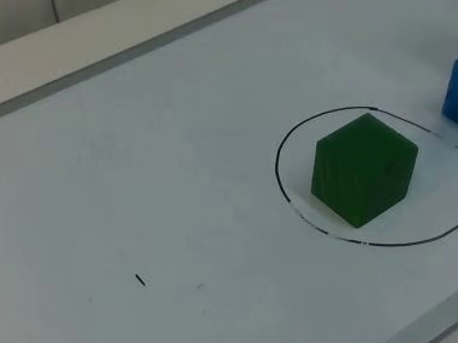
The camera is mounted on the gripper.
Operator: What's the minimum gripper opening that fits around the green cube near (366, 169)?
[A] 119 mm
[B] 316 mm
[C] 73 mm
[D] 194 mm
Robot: [C] 73 mm
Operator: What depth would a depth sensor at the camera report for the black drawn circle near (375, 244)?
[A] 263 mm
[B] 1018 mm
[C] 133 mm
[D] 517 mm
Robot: [D] 517 mm
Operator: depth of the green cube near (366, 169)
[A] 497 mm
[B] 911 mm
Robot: [A] 497 mm
